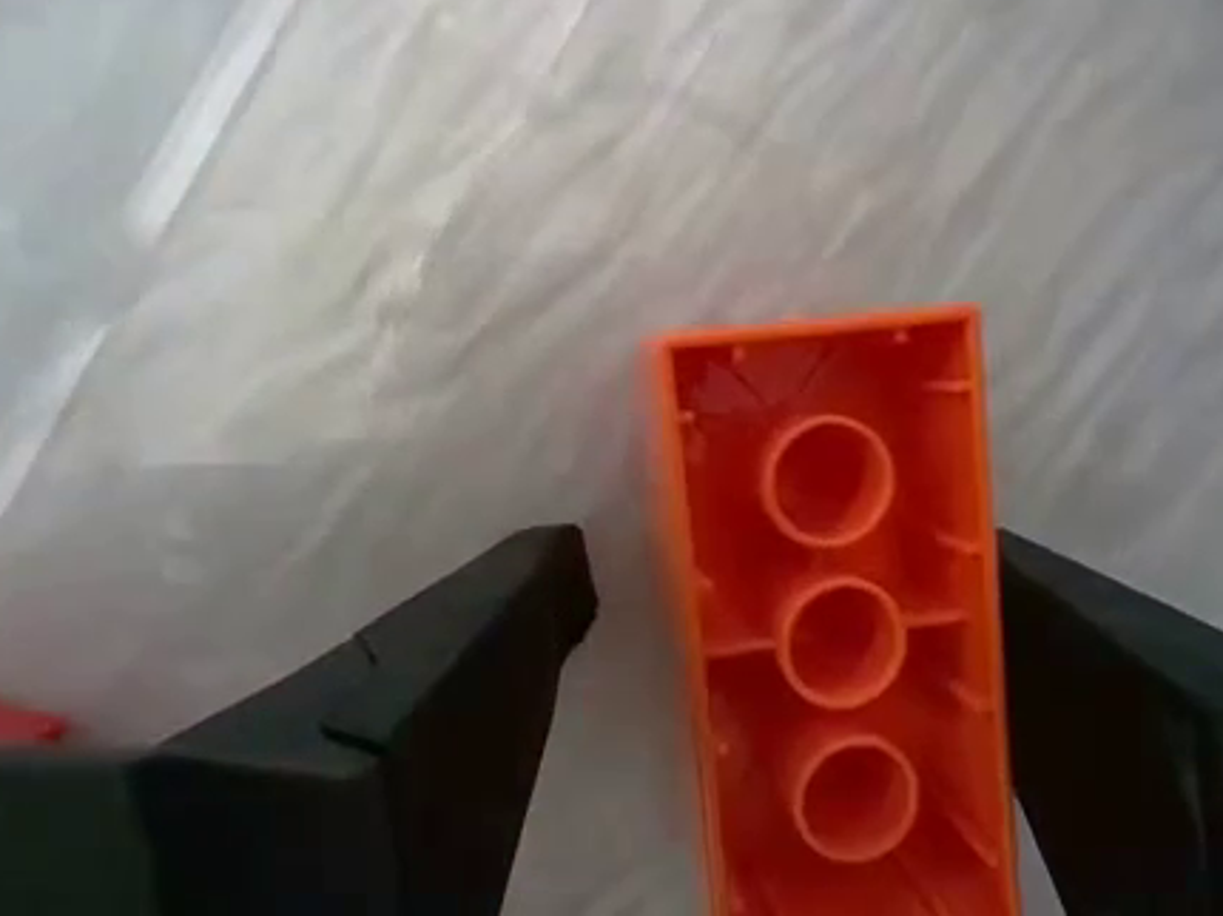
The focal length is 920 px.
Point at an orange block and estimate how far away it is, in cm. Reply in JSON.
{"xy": [826, 507], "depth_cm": 8.6}
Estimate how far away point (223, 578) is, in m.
0.097
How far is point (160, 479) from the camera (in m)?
0.096
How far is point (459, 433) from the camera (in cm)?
9.9
